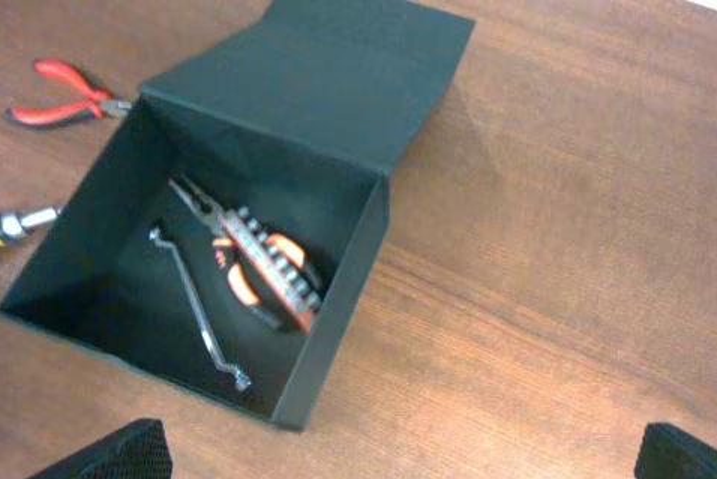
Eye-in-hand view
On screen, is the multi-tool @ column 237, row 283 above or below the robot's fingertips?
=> In the frame, the multi-tool @ column 237, row 283 is above the robot's fingertips.
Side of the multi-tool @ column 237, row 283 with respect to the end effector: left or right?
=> With the gripper as reference, the multi-tool @ column 237, row 283 sits to the left.
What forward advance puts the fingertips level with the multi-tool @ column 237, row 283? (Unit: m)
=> The approach-axis offset between the TCP and the multi-tool @ column 237, row 283 is 0.264 metres.
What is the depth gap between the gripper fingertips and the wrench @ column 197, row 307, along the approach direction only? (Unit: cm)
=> Along the tool axis, the wrench @ column 197, row 307 sits beyond the tool tip by 26.2 centimetres.
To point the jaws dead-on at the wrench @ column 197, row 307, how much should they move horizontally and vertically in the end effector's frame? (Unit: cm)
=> To center the wrench @ column 197, row 307 on the tool axis, the gripper moves 16.3 centimetres left and 11.5 centimetres down.
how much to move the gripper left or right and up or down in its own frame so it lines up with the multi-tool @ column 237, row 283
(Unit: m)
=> The in-plane displacement from the gripper axis to the multi-tool @ column 237, row 283 amounts to 0.129 metres left and 0.095 metres down.
